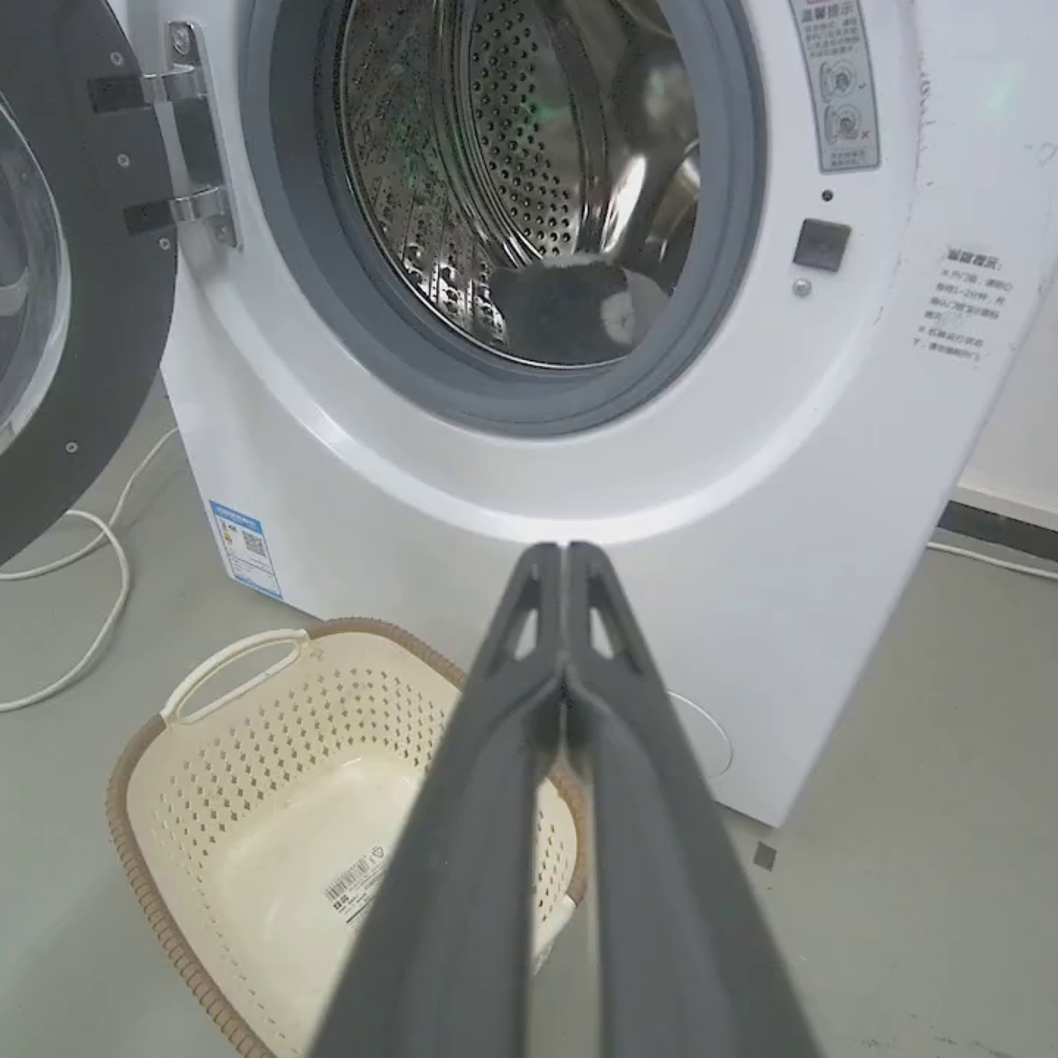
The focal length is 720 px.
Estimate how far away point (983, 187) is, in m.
0.29
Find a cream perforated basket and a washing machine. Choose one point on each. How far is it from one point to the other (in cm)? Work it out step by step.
Cream perforated basket: at (197, 764), depth ~ 53.9 cm
Washing machine: at (443, 529), depth ~ 57.3 cm
Offset in the image plane ~ 25.4 cm
Depth offset = 57.3 - 53.9 = 3.4 cm
Straight-line distance = sqrt(offset in the image plane**2 + depth offset**2) = sqrt(25.4**2 + 3.4**2) = 25.6 cm
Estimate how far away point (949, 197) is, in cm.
29.4
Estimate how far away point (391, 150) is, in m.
0.56
